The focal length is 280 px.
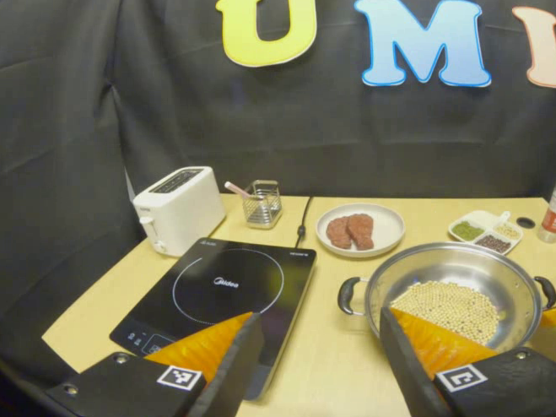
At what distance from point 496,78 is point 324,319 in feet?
2.74

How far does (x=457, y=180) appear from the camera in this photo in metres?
0.69

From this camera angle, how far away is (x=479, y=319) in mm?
308

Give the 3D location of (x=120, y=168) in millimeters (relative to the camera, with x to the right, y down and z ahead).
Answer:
(-659, -166, 967)

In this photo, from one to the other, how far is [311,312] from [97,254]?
84.7cm

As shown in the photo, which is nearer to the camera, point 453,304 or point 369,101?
point 453,304

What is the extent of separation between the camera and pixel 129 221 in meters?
1.01

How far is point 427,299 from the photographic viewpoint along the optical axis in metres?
0.39

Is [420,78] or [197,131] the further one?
[197,131]

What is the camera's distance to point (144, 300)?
0.44 m

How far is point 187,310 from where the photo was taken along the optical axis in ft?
1.37

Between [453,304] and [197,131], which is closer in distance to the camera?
[453,304]

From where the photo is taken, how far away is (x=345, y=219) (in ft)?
2.23

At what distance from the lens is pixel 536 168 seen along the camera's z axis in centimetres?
56.4

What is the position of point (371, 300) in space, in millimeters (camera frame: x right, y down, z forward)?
(132, 157, 362)

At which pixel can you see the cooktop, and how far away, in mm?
(223,293), 451 mm

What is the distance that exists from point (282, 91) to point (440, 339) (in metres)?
0.79

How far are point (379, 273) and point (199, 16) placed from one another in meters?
0.99
